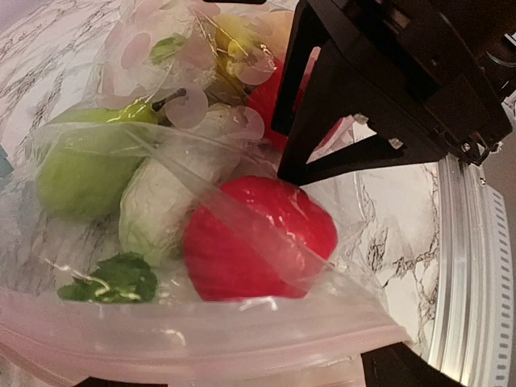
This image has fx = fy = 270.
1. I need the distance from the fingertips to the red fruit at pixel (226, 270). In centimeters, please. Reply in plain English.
3.2 centimetres, roughly.
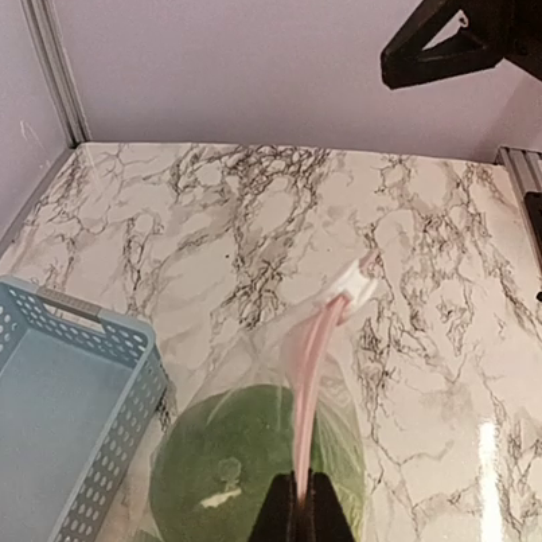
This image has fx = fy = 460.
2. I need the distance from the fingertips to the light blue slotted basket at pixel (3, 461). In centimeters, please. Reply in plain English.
41.8 centimetres, roughly.
